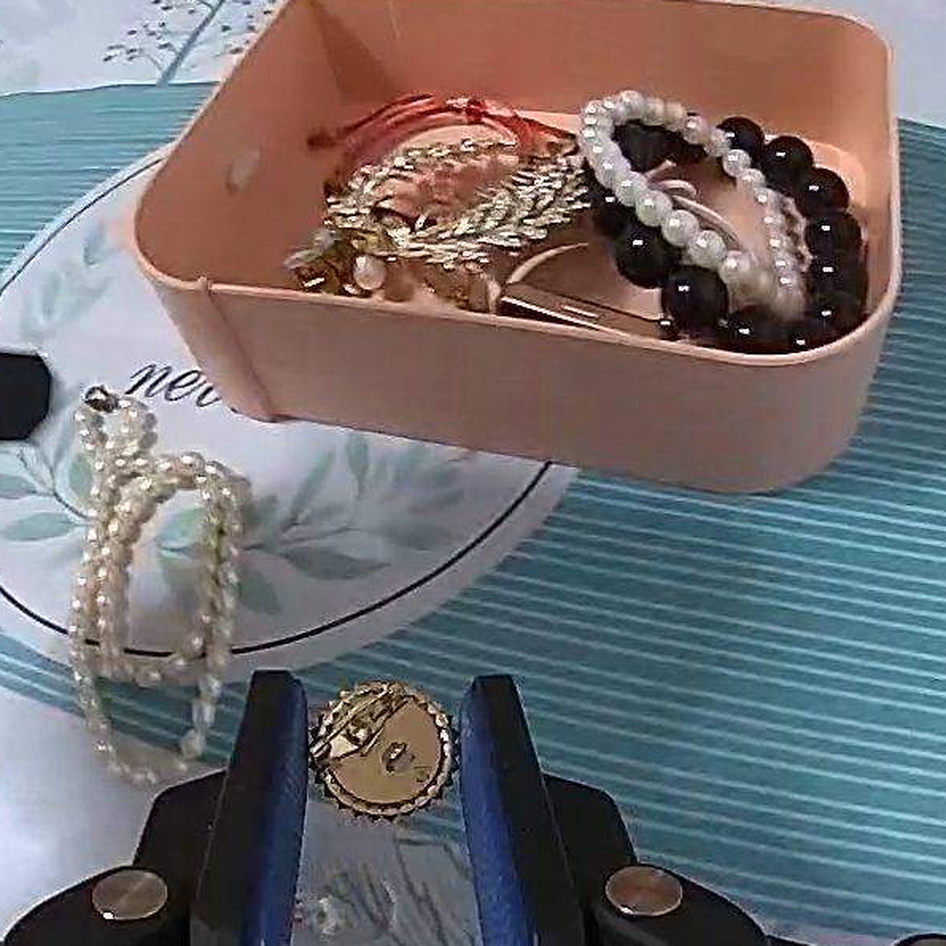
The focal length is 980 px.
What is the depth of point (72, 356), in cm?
28.1
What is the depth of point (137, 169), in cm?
32.9
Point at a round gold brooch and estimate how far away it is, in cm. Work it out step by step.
Position in the image: (383, 756)
Edges: (383, 682), (383, 819)
Apparent size = 819 − 682 = 137 px
Actual size ≈ 1.8 cm
Distance = focal length × actual size ÷ apparent size = 980 × 1.8 ÷ 137 = 12.9 cm
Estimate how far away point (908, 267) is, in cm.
22.8
